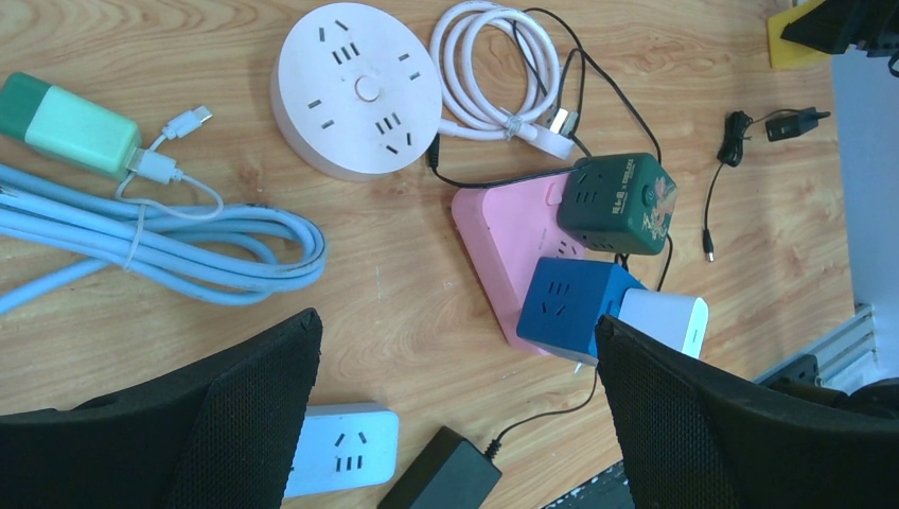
[request] Cutting the print down the middle and keeping only the left piece, would you still have most of the green charger plug @ (51,119)?
[reply] yes
[request] Which side of the green charger plug @ (51,119), right or left, should a spoon go if it must sit between the green charger plug @ (51,119) and the white power strip @ (348,448) in the picture?
[reply] right
[request] If the gripper swept sideways toward the white power strip @ (348,448), which of its sides, left or right, would the gripper reach first, as seen from the camera?
[reply] right
